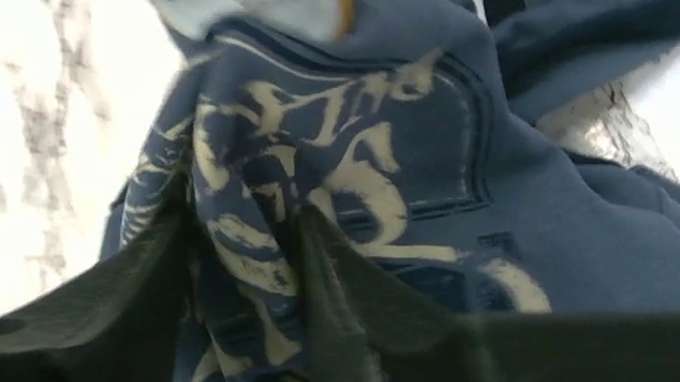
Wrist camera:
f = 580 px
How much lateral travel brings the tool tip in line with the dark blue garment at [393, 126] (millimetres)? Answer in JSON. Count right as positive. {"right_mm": 36}
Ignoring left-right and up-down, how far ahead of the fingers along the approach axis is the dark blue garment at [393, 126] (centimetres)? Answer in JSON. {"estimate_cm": 0.7}
